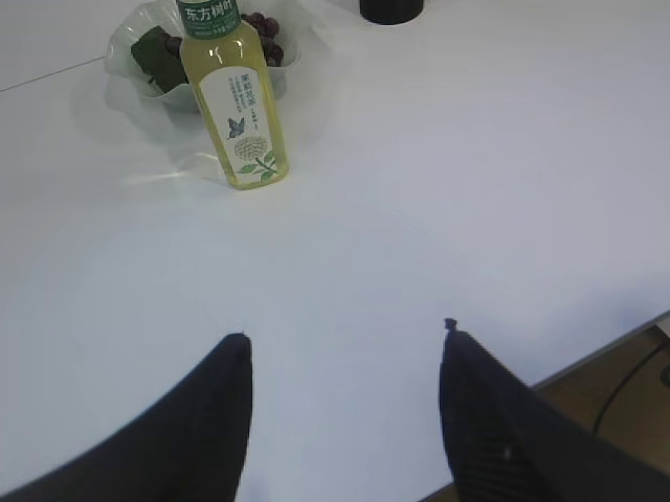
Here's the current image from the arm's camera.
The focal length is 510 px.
Left or right of the claw is the bottle at 222,51?
left
What distance along the pointing axis separates the jaws from the bottle at 222,51 (cm)? Round it.
29
How far vertically does the bottle at 222,51 sit from the gripper's forward line, in the gripper's own frame (cm)? Round it. Positive means down.
-6
